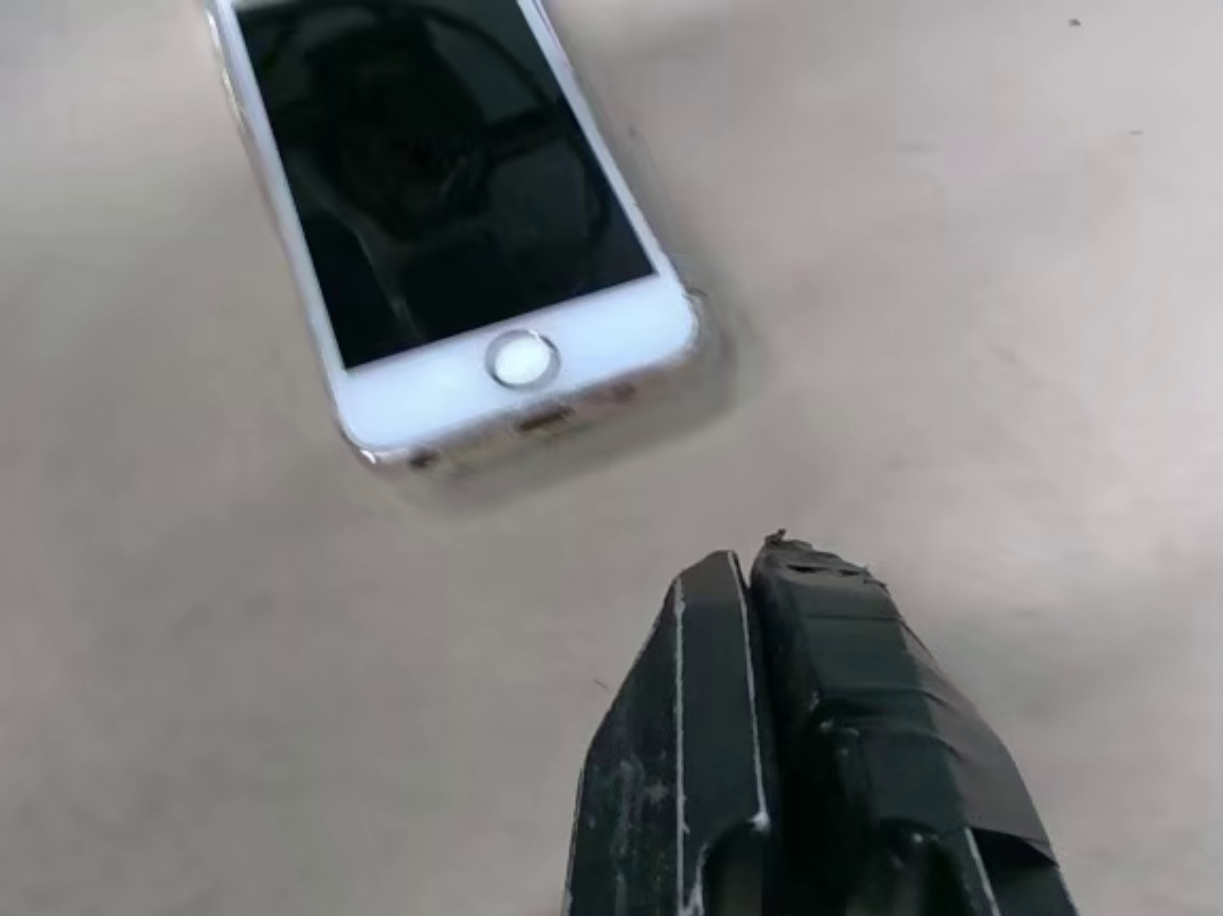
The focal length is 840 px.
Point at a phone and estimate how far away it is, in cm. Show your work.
Position in the image: (496, 301)
Edge pixels: (287, 248), (604, 141)
Size in pixels = sqrt((604 - 287)^2 + (248 - 141)^2) = 335 px
True size: about 5.7 cm
Depth = focal length * true size / size in pixels = 840 * 5.7 / 335 = 14.3 cm
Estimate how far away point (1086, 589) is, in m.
0.128
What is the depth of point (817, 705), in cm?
6.4
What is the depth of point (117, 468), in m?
0.130
